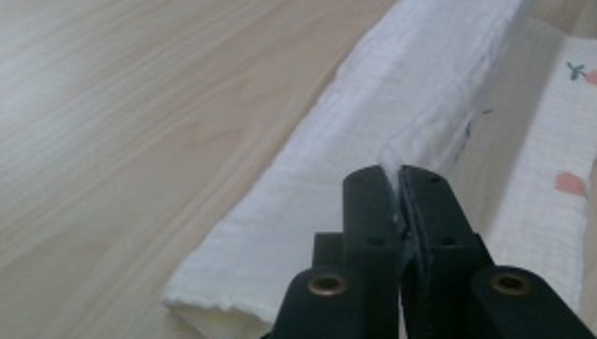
Which is farther out, pixel 388,253 or pixel 163,43?
A. pixel 163,43 B. pixel 388,253
A. pixel 163,43
Range to pixel 228,121?
A. 132mm B. 248mm C. 465mm
B. 248mm
Is pixel 364,41 nearer than 500mm to the camera or not?
A. No B. Yes
B. Yes
